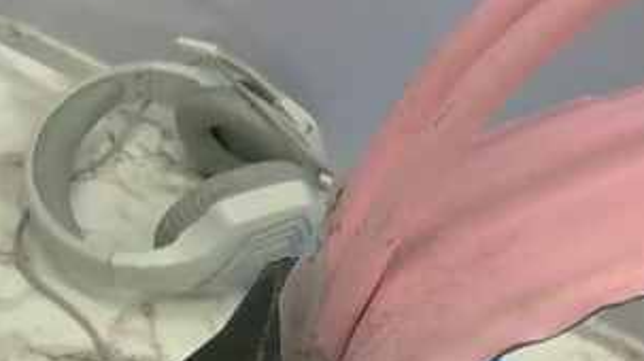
Question: Measure the width of the grey headset seen at (253, 145) from the image.
[A] 29.7 centimeters
[B] 20.5 centimeters
Answer: B

Question: What depth would a depth sensor at the camera report for the grey headset seen at (253, 145)?
[A] 36.3 centimeters
[B] 60.8 centimeters
Answer: B

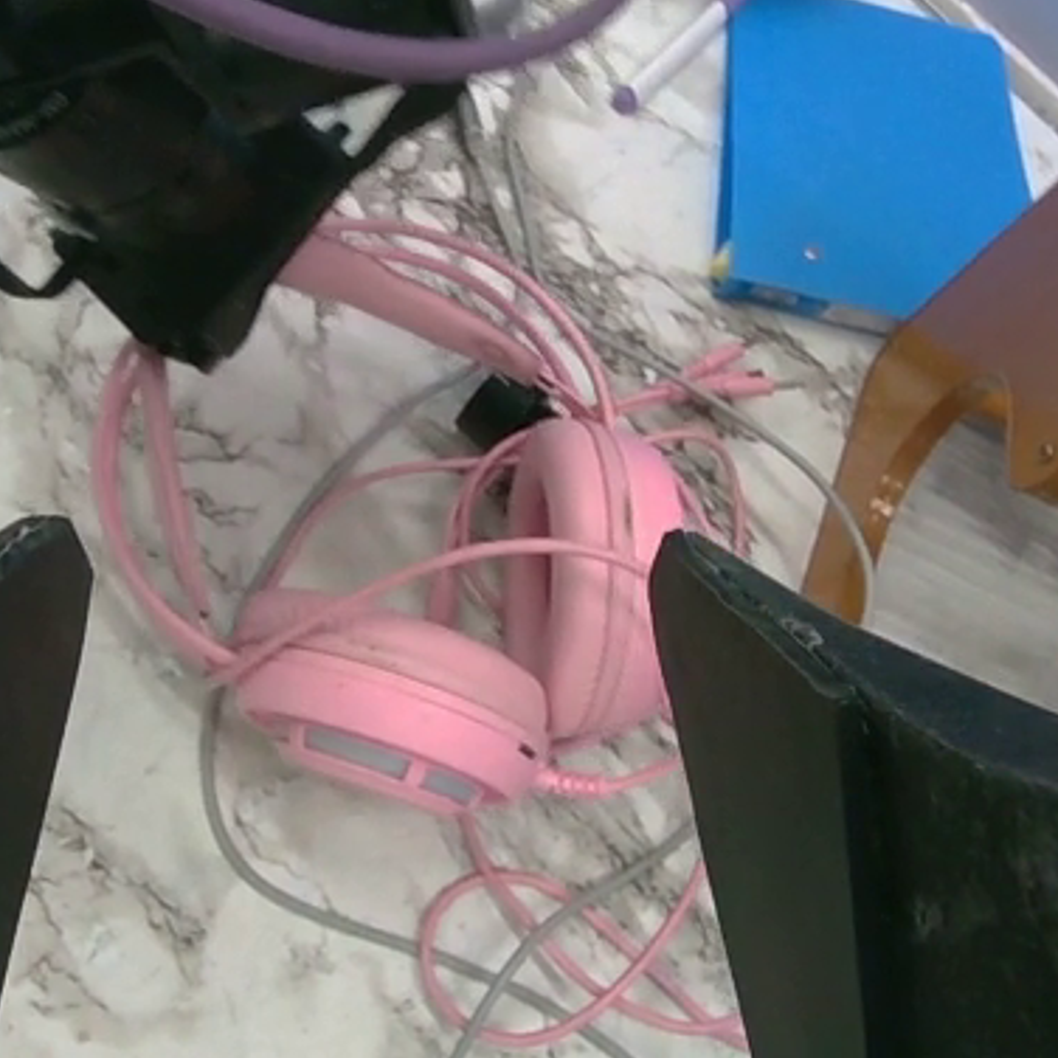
Question: Measure the width of the ear cup seen at (386, 704) from the image.
[A] 1.3 centimeters
[B] 0.7 centimeters
[C] 5.1 centimeters
[D] 2.6 centimeters
Answer: C

Question: What depth would a depth sensor at the camera report for the ear cup seen at (386, 704)?
[A] 6.9 centimeters
[B] 14.6 centimeters
[C] 30.8 centimeters
Answer: C

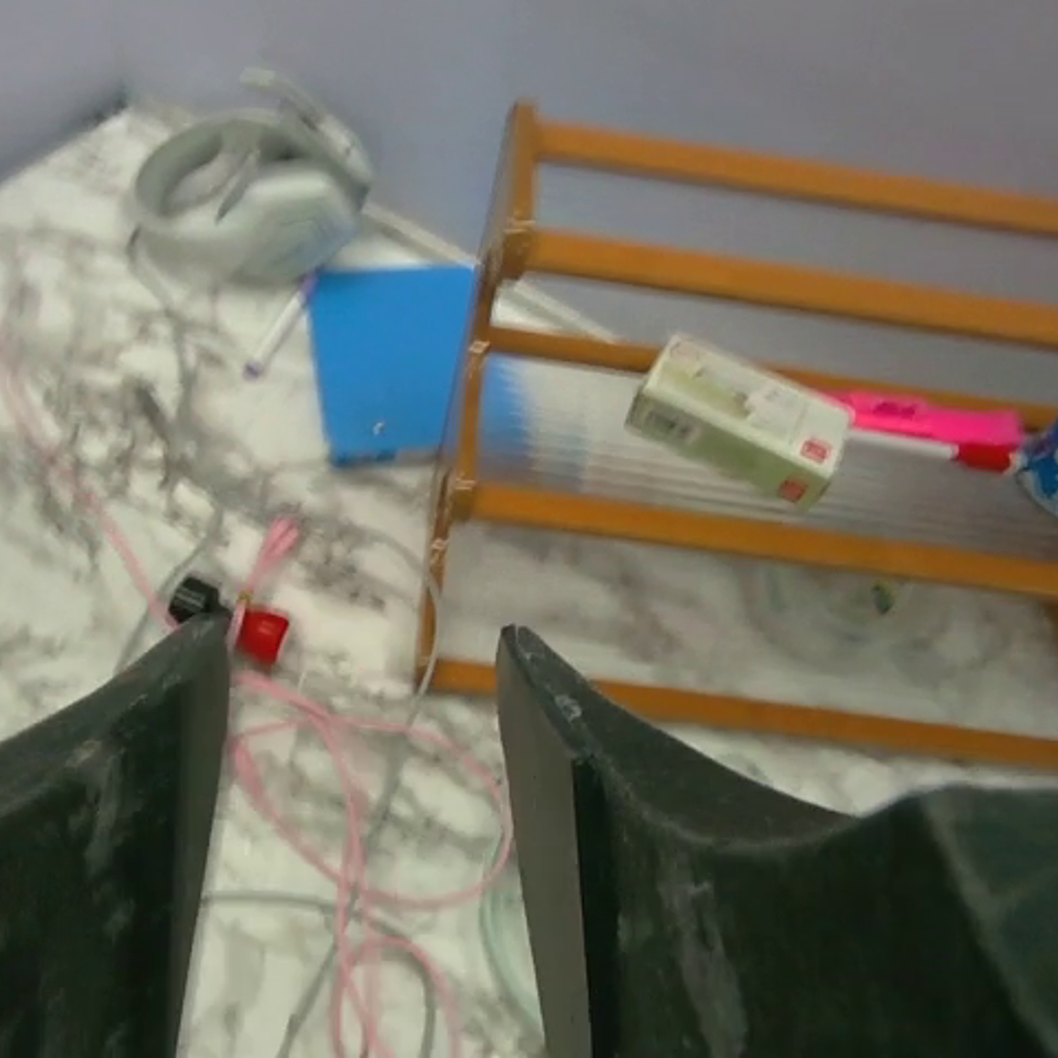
Question: What depth would a depth sensor at the camera report for the grey headset seen at (285, 175)?
[A] 70.1 centimeters
[B] 174.9 centimeters
[C] 44.4 centimeters
[D] 110.7 centimeters
Answer: A

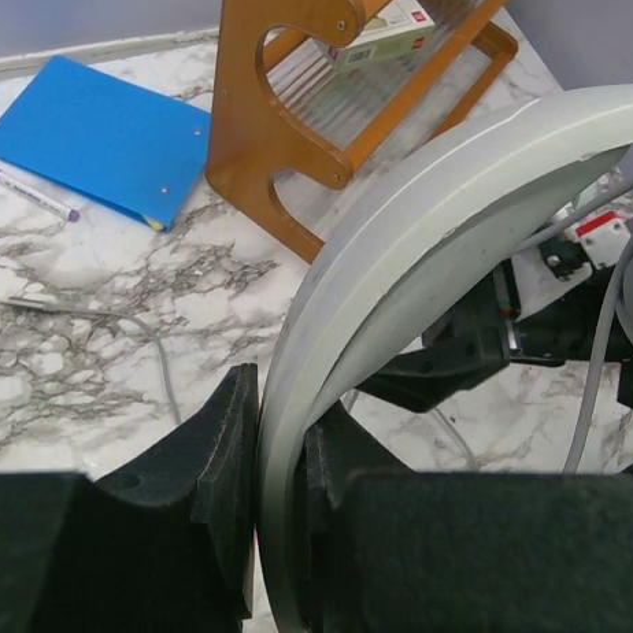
Question: What depth would a depth sensor at the camera report for the blue folder seen at (126, 145)?
[A] 120.8 centimeters
[B] 60.4 centimeters
[C] 30.2 centimeters
Answer: B

